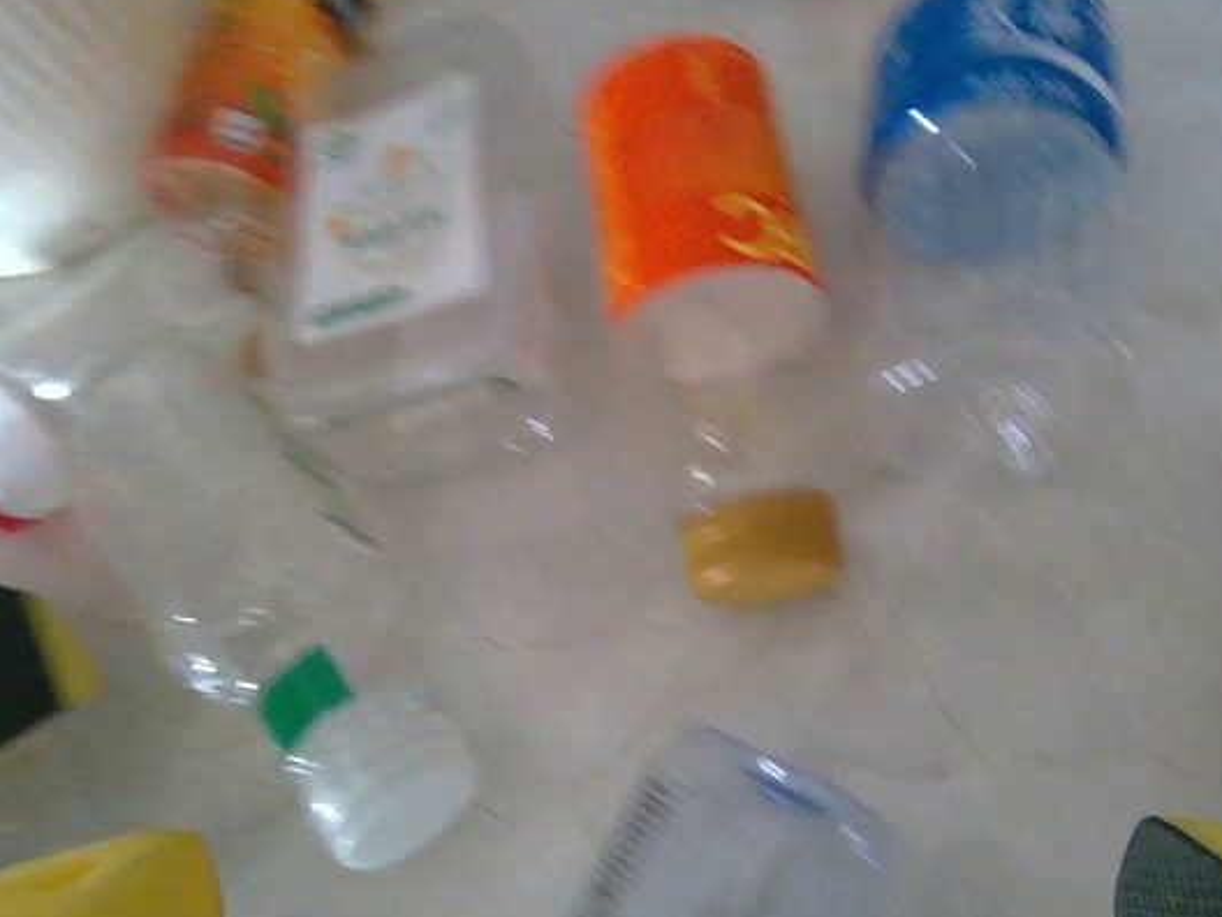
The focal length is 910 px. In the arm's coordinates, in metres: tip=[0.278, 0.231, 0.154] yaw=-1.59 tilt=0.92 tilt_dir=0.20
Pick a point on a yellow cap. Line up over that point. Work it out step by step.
Yellow cap: at (760, 549)
Spot straight below the gripper: (832, 909)
Offset right in the image ≈ -0.008 m
Offset up in the image ≈ 0.083 m
Image right, in the arm's axes = (cos(yaw), sin(yaw)) = (cos(-1.59), sin(-1.59)) = (-0.019, -1.000)
Image up, in the arm's axes = (-sin(yaw), cos(yaw)) = (1.000, -0.019)
Move = offset right · image right + offset up · image up = -0.008 · (-0.019, -1.000) + 0.083 · (1.000, -0.019) = (0.083, 0.006) m
Target = tip + move = (0.278, 0.231) + (0.083, 0.006) = (0.361, 0.237) m
Length of the move = √(0.083² + 0.006²) = 0.083 m
Already lined up (within 0.02 m)? 0.083 ≥ 0.02, so no
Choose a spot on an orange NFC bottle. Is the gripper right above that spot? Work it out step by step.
Orange NFC bottle: at (713, 288)
Spot straight below the gripper: (832, 909)
Offset right in the image ≈ -0.011 m
Offset up in the image ≈ 0.145 m
Image right, in the arm's axes = (cos(yaw), sin(yaw)) = (cos(-1.59), sin(-1.59)) = (-0.019, -1.000)
Image up, in the arm's axes = (-sin(yaw), cos(yaw)) = (1.000, -0.019)
Move = offset right · image right + offset up · image up = -0.011 · (-0.019, -1.000) + 0.145 · (1.000, -0.019) = (0.145, 0.008) m
Target = tip + move = (0.278, 0.231) + (0.145, 0.008) = (0.423, 0.239) m
Length of the move = √(0.145² + 0.008²) = 0.145 m
Lined up (within 0.02 m)? 0.145 ≥ 0.02, so no
